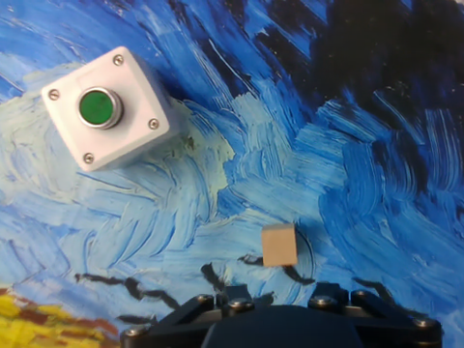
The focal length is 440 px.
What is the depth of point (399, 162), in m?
0.390
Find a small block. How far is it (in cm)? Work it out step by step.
Location: (278, 236)
Endpoints: (277, 224), (280, 265)
Apparent size = √((280 − 277)² + (265 − 224)²) = 41 px
Physical size ≈ 3.4 cm
Distance = focal length × physical size / apparent size = 440 × 3.4 / 41 = 36.5 cm
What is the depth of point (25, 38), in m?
0.380
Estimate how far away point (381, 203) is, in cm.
39.1
